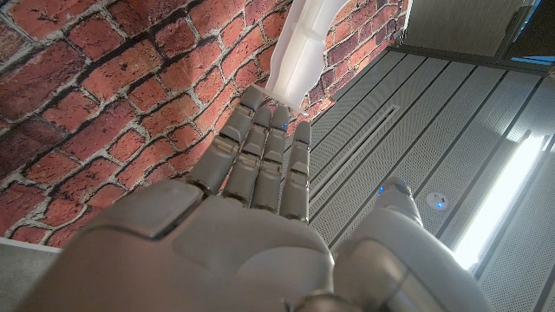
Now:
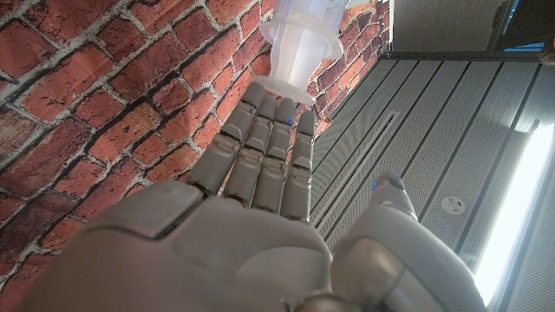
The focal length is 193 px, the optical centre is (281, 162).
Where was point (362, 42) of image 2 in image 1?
[378, 22]
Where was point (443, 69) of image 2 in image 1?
[449, 70]
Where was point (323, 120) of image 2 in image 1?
[328, 97]
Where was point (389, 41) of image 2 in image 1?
[404, 27]
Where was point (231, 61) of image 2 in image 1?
[242, 11]
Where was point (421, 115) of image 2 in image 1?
[421, 112]
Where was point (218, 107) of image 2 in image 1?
[224, 62]
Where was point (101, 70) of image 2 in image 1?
out of view
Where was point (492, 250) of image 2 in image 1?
[465, 245]
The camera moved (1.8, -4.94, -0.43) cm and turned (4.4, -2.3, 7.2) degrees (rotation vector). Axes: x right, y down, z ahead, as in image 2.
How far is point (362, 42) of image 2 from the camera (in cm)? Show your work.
Same point in image 1: (378, 22)
Lens distortion: small, but non-square pixels can throw off triangulation
Depth by eye ≈ 89.8 cm
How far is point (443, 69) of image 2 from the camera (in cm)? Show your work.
Same point in image 1: (449, 70)
Lens distortion: small, but non-square pixels can throw off triangulation
Depth by eye ≈ 174.2 cm
